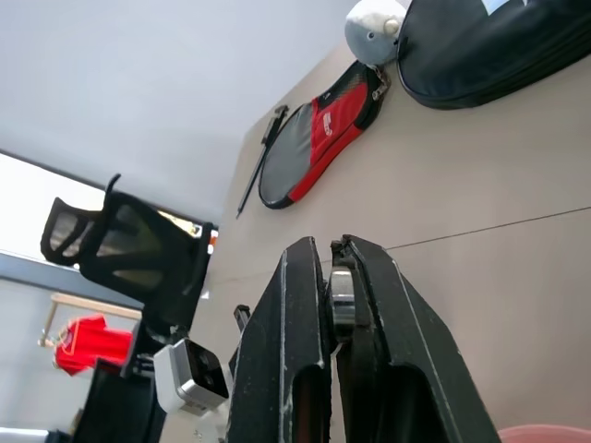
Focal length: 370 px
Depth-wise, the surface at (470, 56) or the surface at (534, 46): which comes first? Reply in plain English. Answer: The closer one is the surface at (534, 46).
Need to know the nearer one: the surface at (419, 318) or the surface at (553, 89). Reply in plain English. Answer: The nearer one is the surface at (419, 318).
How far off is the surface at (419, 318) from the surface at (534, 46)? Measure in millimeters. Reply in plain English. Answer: Around 266 mm.
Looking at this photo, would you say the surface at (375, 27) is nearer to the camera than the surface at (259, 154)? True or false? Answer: true
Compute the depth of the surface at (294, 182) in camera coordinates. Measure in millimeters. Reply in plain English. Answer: 517 mm.
